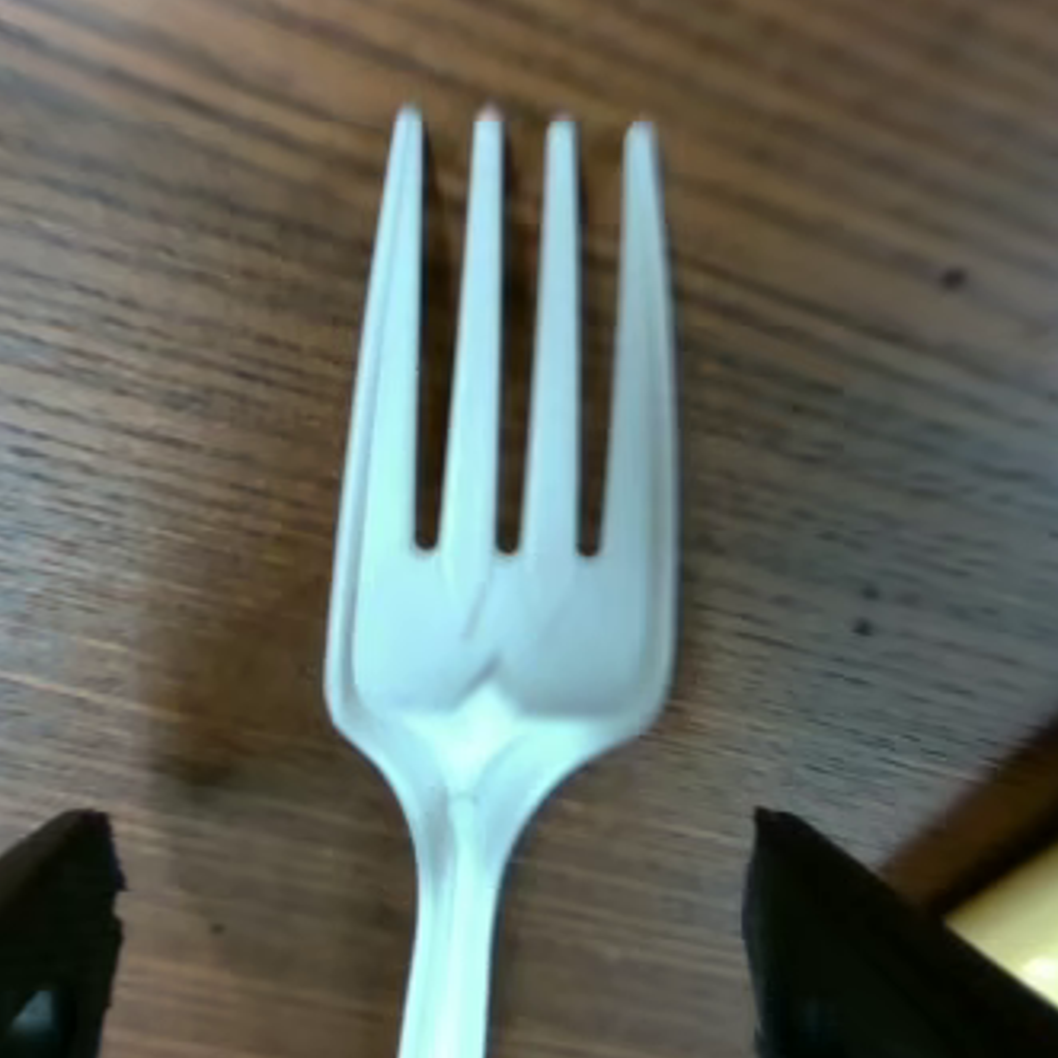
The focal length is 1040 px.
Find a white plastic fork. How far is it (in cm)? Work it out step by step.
Pixel: (503, 653)
Edge pixels: (335, 582), (676, 604)
Size in pixels = √((676 − 335)² + (604 − 582)²) = 342 px
Physical size ≈ 3.3 cm
Depth = focal length × physical size ÷ size in pixels = 1040 × 3.3 ÷ 342 = 10.0 cm
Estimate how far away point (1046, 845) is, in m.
0.117
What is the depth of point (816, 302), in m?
0.091
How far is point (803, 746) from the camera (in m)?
0.111
